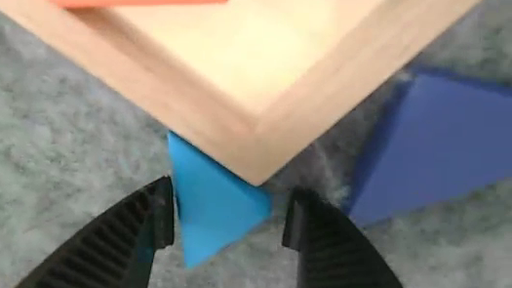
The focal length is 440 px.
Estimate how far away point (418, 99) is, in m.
0.10
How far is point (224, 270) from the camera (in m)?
0.14
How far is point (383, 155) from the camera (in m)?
0.11
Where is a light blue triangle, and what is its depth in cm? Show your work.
Position in the image: (215, 203)
Endpoints: (177, 200), (260, 188)
Size in pixels = √((260 - 177)² + (200 - 188)²) = 84 px
Physical size ≈ 2.4 cm
Depth = focal length × physical size / size in pixels = 440 × 2.4 / 84 = 12.6 cm
